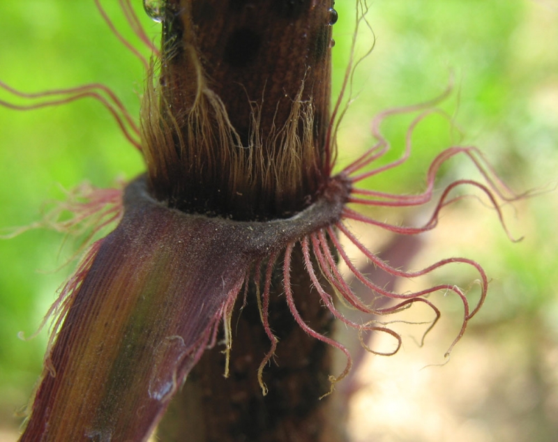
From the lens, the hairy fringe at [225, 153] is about 4.6 cm away.
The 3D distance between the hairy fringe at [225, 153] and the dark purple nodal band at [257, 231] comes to 0.5 cm.
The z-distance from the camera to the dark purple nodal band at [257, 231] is 4.5 cm.
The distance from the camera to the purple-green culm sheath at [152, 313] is 4.2 cm.
